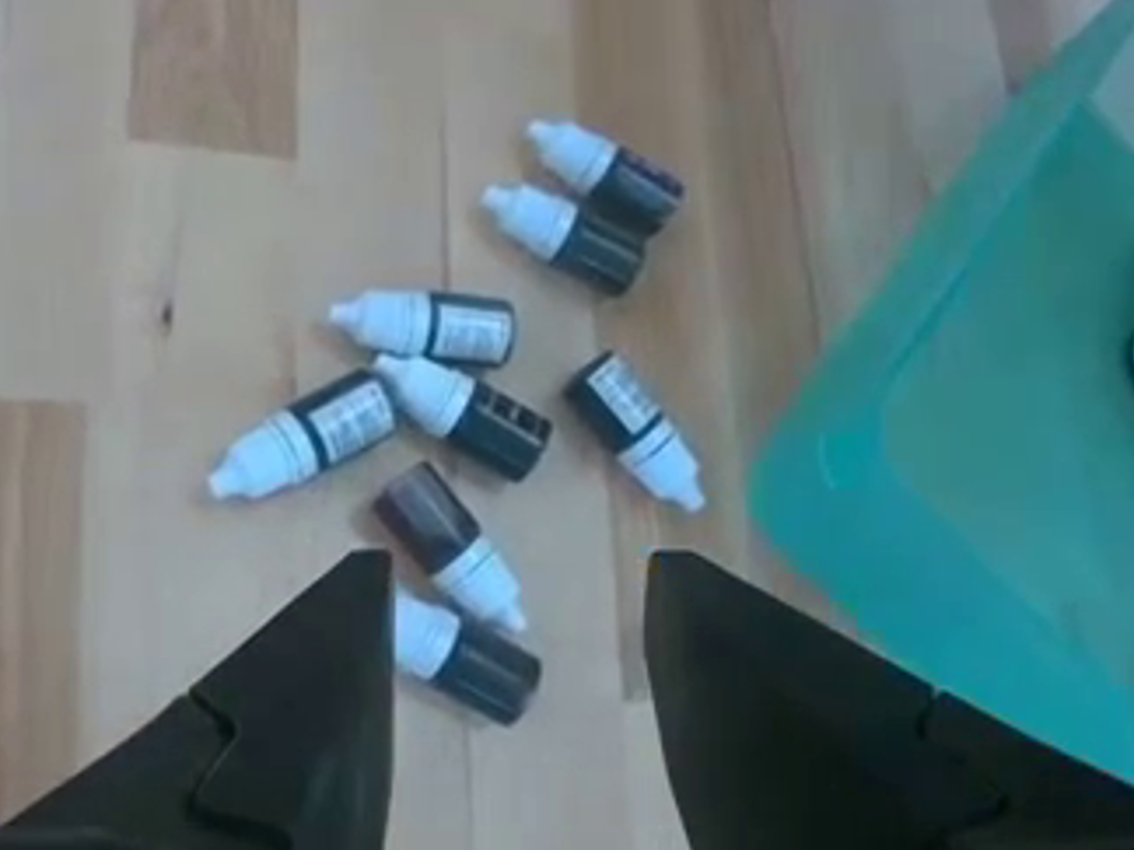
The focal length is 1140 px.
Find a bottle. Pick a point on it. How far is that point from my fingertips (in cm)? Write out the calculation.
Where the fingertips would meet: pixel (522, 591), depth ≈ 10.9 cm
Bottle: pixel (607, 397), depth ≈ 30.3 cm
Forward = object depth - fingertip depth = 30.3 - 10.9 = 19.4 cm
Right of the fingertips ≈ 4.1 cm
Down from the fingertips ≈ -1.9 cm
Straight-line distance = √(forward² + right² + down²) = √(19.4² + 4.1² + (-1.9)²) = 19.9 cm
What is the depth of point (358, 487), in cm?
29.2
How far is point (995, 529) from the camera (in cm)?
35.1
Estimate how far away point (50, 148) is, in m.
0.294
